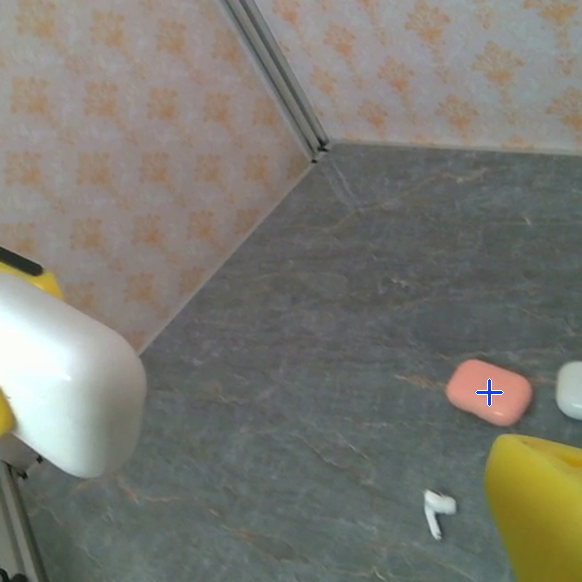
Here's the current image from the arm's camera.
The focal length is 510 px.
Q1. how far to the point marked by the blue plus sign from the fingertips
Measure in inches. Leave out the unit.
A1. 14.4

